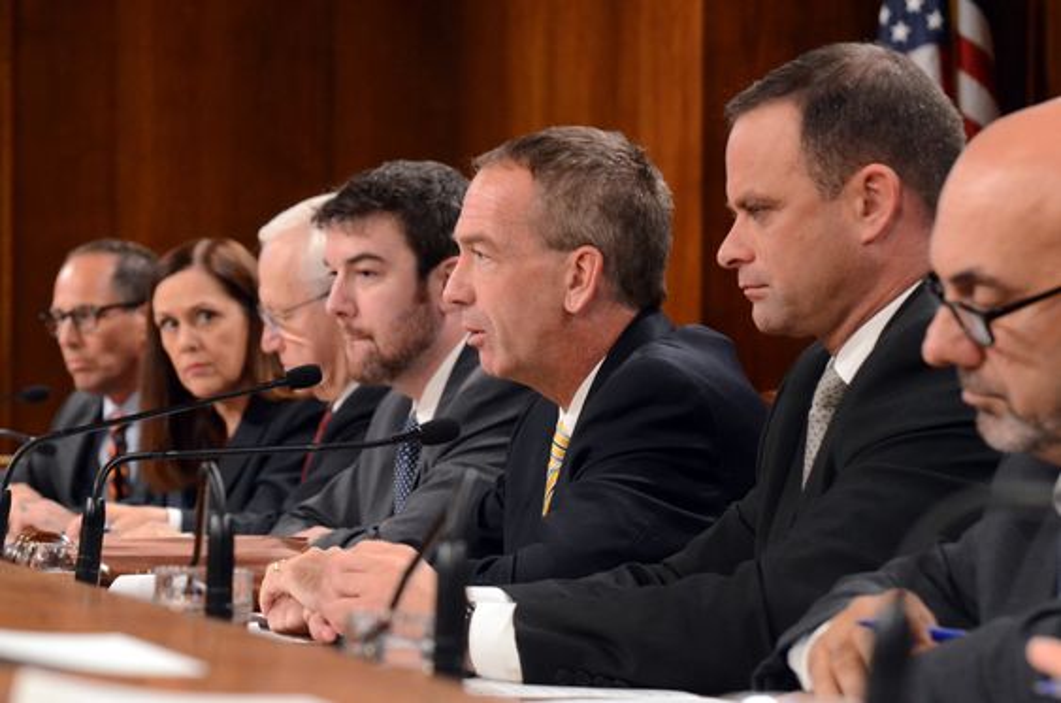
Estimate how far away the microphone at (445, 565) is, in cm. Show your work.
Opposite edges: (469, 470), (453, 680)
True size across the line of sight: about 20.6 cm
Apparent size = sqrt((469 - 453)^2 + (680 - 470)^2) = 211 px
Focal length: about 1880 px
Depth = focal length * true size / apparent size = 1880 * 20.6 / 211 = 183.5 cm
